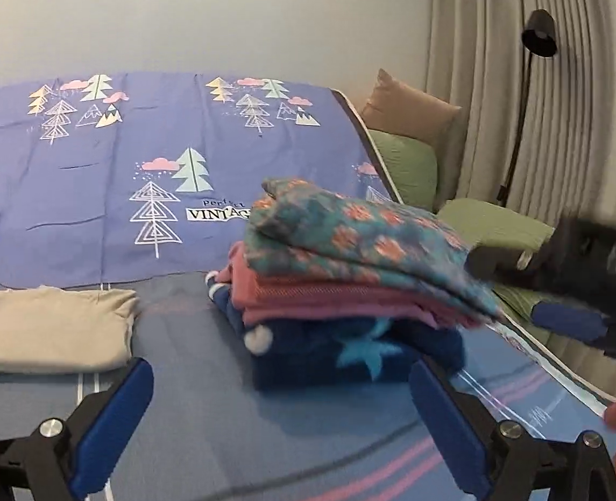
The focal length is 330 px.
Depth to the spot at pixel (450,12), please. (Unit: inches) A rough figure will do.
47 inches
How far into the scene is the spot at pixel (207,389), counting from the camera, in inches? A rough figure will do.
8 inches
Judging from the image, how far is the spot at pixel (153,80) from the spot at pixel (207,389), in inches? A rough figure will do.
41 inches
